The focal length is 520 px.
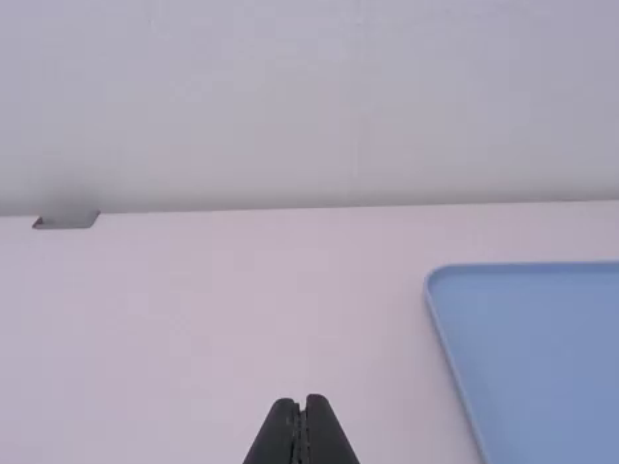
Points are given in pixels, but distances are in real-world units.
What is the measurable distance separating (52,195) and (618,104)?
0.63 meters

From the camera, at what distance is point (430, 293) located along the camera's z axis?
17.25 inches

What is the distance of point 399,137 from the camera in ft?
1.87

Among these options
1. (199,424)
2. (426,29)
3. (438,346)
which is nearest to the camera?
(199,424)

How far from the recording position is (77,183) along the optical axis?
584 mm

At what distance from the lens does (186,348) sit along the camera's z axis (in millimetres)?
390

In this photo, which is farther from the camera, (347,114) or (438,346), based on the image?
(347,114)

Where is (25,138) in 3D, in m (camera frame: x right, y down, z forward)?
(-0.308, -0.102, 0.556)

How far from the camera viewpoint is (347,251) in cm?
50.5

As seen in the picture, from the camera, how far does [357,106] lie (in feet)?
1.81

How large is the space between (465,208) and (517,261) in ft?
0.42

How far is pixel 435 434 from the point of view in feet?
1.06

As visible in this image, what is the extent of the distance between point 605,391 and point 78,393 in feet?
1.17

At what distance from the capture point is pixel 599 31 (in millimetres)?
521

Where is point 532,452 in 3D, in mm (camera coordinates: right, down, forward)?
(132, 131, 308)

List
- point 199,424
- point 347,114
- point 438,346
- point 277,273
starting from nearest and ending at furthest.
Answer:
point 199,424, point 438,346, point 277,273, point 347,114

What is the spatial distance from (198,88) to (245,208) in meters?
0.15

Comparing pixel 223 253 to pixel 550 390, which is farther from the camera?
pixel 223 253

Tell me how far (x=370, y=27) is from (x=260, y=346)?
12.89 inches

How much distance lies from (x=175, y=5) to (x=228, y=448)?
402mm

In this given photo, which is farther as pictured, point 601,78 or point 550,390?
point 601,78

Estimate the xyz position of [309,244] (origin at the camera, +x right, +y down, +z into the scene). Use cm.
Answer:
(0.0, 1.2, 51.7)

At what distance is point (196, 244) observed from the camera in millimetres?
517
